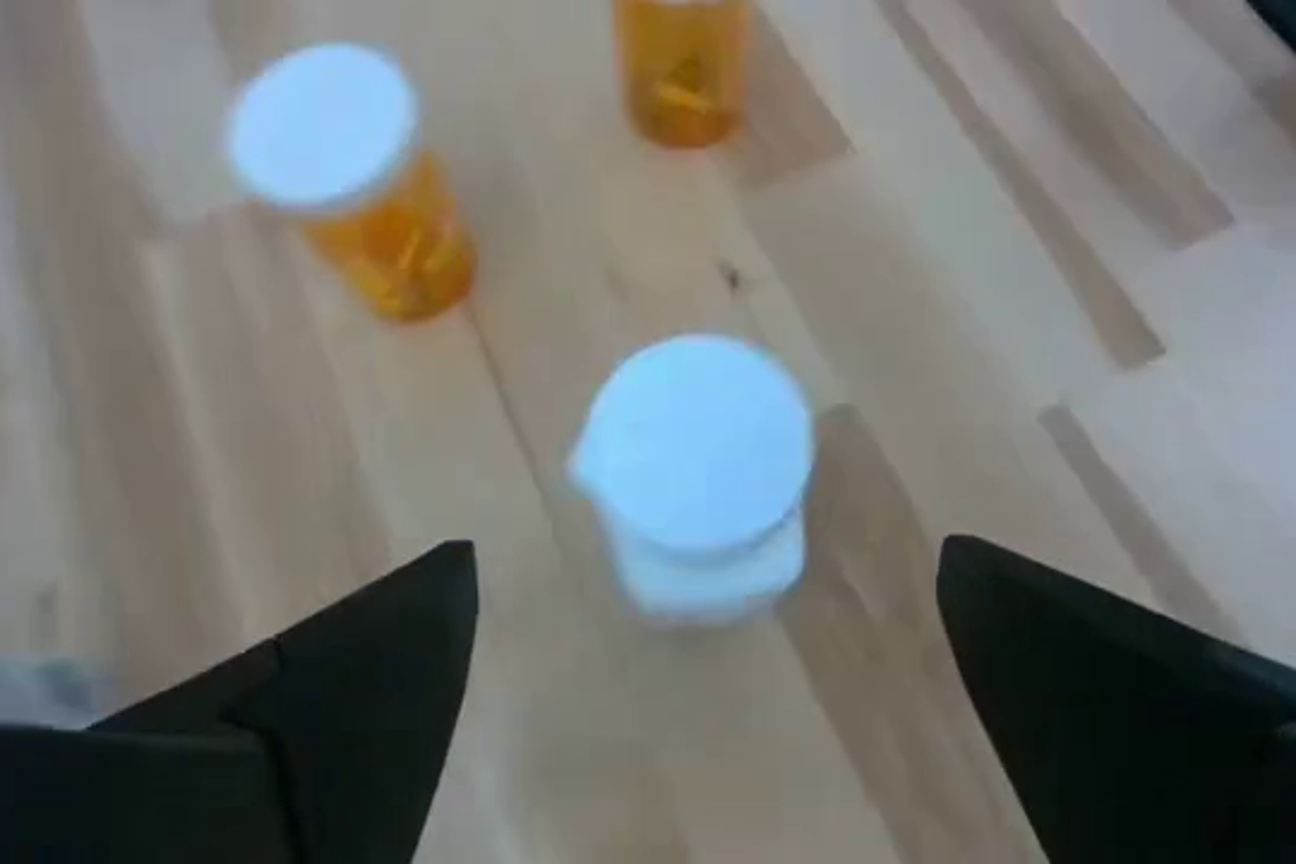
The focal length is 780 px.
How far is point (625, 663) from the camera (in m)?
0.202
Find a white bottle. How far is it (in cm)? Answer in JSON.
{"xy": [694, 447], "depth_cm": 13.1}
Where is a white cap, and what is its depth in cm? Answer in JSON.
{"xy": [327, 109], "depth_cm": 18.2}
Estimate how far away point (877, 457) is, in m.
0.215
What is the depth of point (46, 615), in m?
0.216
